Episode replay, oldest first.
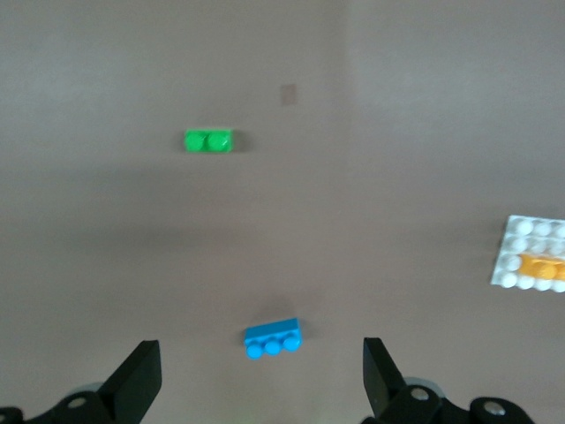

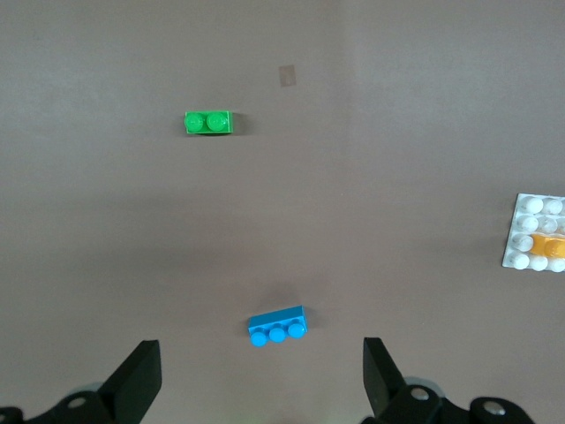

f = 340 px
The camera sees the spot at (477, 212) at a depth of 56.1 cm.
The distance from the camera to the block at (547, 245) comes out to 52.9 cm.
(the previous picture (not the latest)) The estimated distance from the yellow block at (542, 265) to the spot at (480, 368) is 24.0 cm.
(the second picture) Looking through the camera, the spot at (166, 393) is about 63.6 cm away.
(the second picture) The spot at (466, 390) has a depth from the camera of 63.6 cm.
